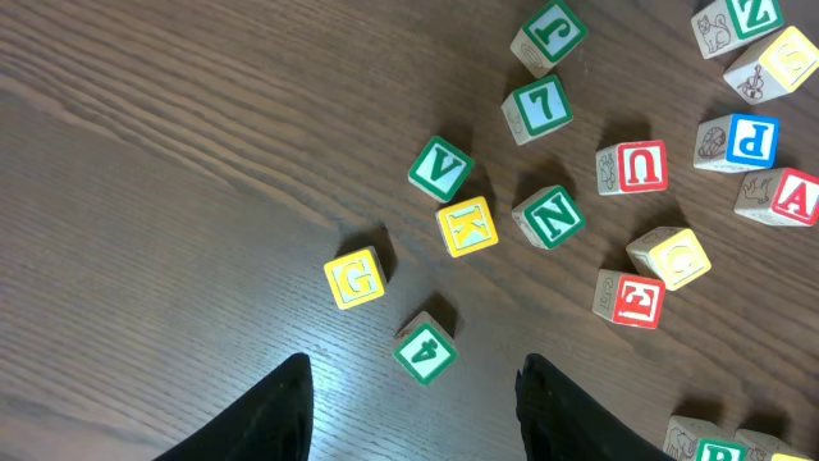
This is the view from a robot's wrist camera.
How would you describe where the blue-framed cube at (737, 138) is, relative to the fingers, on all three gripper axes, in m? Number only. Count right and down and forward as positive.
[0.199, -0.012, 0.180]
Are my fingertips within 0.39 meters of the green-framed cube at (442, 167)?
Yes
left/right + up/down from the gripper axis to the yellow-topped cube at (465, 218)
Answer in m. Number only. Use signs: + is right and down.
[0.032, 0.032]
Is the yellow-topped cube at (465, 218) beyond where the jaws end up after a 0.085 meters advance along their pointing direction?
Yes
